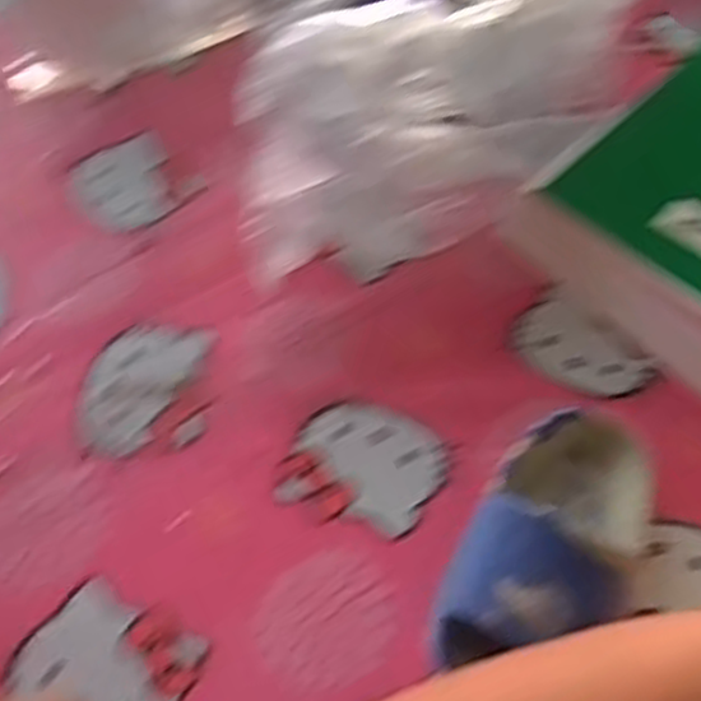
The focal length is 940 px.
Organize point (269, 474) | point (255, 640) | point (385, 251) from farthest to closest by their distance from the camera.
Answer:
point (385, 251), point (269, 474), point (255, 640)

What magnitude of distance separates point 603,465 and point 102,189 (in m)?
0.362

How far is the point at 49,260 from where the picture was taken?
1.913 feet

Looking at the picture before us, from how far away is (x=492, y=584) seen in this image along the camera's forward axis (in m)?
0.432

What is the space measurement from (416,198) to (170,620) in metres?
0.285

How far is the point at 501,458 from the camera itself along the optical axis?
0.499 m

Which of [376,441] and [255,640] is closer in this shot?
[255,640]

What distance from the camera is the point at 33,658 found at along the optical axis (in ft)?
1.474

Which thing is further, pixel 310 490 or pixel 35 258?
pixel 35 258

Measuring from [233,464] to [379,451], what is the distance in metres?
0.079

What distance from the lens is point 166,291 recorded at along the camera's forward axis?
566mm

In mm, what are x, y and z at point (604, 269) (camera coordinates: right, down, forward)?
(148, -47, 549)

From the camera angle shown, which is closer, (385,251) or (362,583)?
(362,583)

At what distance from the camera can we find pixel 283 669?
45.3 centimetres

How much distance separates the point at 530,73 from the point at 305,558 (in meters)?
0.350

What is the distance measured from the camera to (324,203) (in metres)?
0.555

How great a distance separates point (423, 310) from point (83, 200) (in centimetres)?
24.0

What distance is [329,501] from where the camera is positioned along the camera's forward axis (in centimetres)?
50.0

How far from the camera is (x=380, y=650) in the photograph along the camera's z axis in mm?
458

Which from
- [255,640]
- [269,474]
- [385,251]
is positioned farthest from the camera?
[385,251]

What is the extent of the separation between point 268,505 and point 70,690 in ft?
0.418

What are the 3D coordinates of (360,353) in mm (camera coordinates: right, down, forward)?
(5, 2, 542)

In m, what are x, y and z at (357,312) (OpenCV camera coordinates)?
(0.004, -0.022, 0.556)
